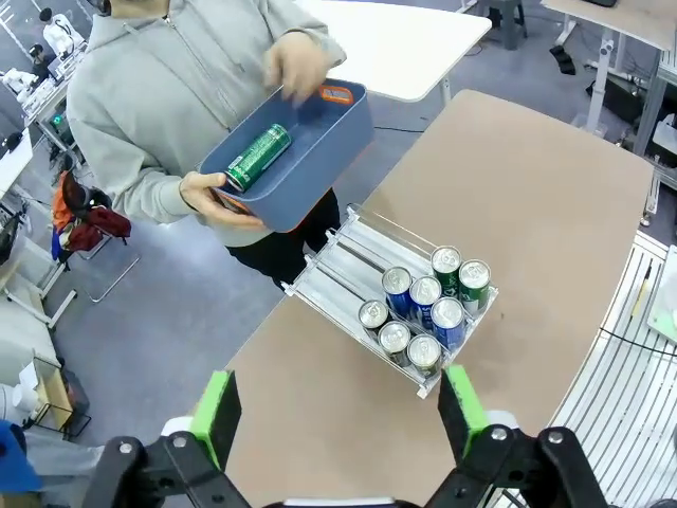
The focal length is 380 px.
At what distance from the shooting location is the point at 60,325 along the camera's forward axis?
2294 millimetres

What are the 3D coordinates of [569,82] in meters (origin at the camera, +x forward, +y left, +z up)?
(2.098, -1.597, 1.215)

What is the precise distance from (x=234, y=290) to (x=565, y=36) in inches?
120.27

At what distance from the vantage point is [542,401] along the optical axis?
578mm

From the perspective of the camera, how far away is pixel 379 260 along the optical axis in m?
0.807

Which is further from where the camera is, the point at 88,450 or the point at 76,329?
the point at 76,329

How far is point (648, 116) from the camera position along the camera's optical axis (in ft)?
4.161

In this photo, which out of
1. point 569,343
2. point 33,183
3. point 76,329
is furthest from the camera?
point 33,183

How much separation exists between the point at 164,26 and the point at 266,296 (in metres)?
1.517

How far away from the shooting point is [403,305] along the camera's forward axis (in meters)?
0.641

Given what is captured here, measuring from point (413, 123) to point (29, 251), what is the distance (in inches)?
120.45

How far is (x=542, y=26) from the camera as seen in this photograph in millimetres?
2476

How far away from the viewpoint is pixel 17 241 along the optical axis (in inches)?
84.98

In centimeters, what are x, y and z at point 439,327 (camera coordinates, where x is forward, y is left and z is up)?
(56.4, -15.4, -10.7)

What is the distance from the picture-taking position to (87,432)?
1.786 meters

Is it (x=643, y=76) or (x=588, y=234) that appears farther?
(x=643, y=76)

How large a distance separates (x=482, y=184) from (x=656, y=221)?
1450 millimetres

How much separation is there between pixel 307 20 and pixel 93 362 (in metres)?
2.342

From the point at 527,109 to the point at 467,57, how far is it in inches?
77.50

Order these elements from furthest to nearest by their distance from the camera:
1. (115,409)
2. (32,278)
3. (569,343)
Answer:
1. (32,278)
2. (115,409)
3. (569,343)

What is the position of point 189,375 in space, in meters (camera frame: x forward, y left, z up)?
(1.813, 0.774, -0.610)

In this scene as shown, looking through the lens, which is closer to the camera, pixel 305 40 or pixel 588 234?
pixel 305 40

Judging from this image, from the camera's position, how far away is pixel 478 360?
65.2cm
